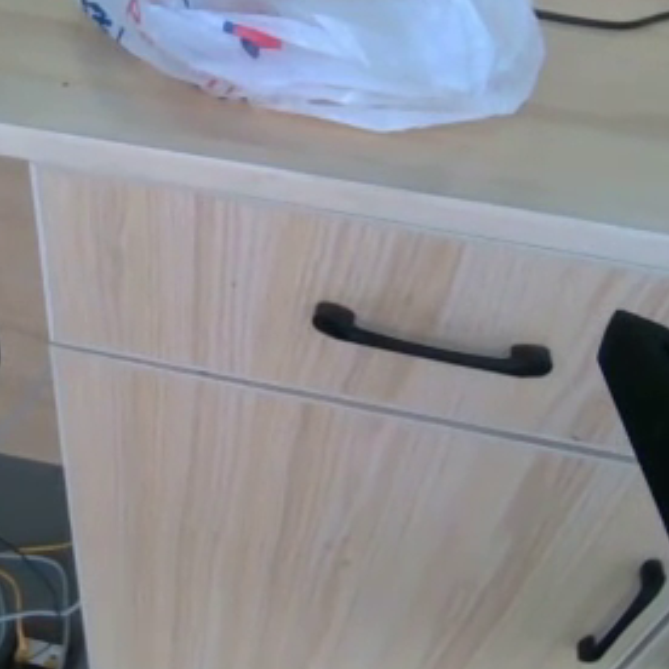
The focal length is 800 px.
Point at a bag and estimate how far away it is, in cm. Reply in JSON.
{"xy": [401, 47], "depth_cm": 35.0}
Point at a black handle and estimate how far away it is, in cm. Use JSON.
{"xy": [595, 645], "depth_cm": 58.5}
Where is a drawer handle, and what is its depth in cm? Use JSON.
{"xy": [529, 362], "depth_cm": 42.2}
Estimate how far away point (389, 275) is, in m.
0.42
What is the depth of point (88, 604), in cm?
72.2
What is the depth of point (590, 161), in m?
0.41
